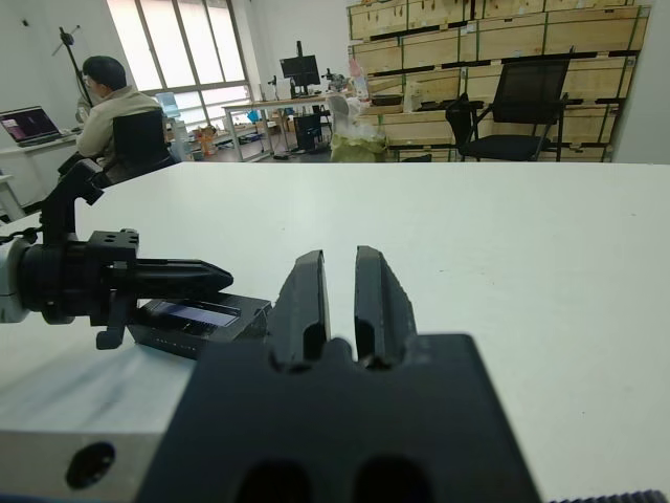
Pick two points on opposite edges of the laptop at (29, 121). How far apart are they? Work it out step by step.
Real span ≈ 26.7 cm
Opposite edges: (27, 108), (34, 144)
Span in the image = √((34 − 27)² + (144 − 108)²) = 37 px
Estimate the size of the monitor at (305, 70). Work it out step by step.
Real span ≈ 39.0 cm
Opposite edges: (284, 72), (317, 69)
Span in the image = √((317 − 284)² + (72 − 69)²) = 33 px
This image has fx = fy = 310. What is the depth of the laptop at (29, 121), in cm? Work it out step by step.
Distance from the camera = focal length × real span ÷ span in the image = 310 × 26.7 ÷ 37 = 223.7 cm
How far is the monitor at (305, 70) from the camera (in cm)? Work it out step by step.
Distance from the camera = focal length × real span ÷ span in the image = 310 × 39.0 ÷ 33 = 366.4 cm
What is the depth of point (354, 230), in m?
0.432
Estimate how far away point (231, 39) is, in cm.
449.9
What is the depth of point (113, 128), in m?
1.749
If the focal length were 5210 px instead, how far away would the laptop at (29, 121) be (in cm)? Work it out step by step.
Distance from the camera = focal length × real span ÷ span in the image = 5210 × 26.7 ÷ 37 = 3759.6 cm
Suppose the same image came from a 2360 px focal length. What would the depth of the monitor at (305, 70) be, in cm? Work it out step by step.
Distance from the camera = focal length × real span ÷ span in the image = 2360 × 39.0 ÷ 33 = 2789.1 cm
